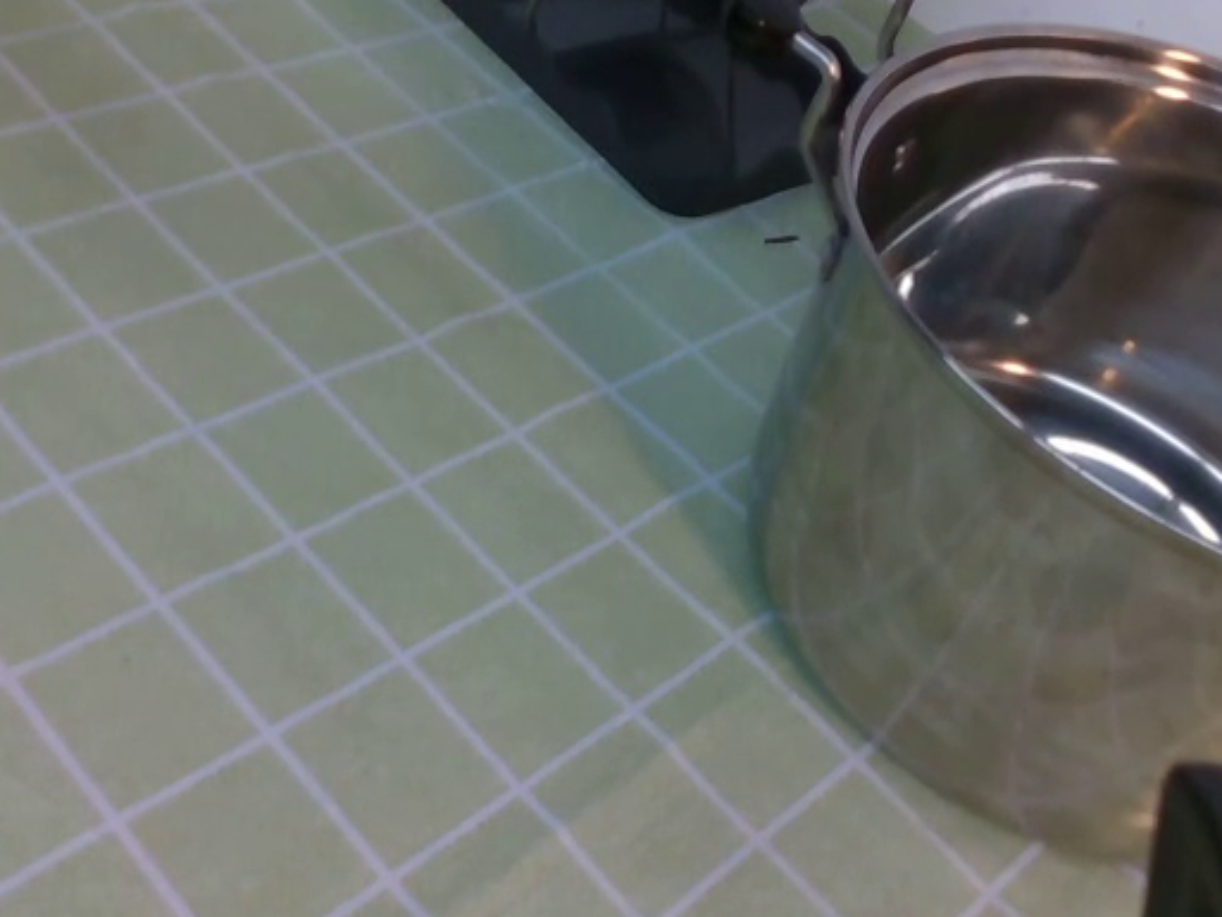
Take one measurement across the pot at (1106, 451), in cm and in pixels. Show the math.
Physical span ≈ 23.6 cm
Edges: (1102, 34), (1102, 853)
Apparent span = 853 - 34 = 819 px
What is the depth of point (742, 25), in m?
0.355
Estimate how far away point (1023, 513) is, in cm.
32.1
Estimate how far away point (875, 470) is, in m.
0.355
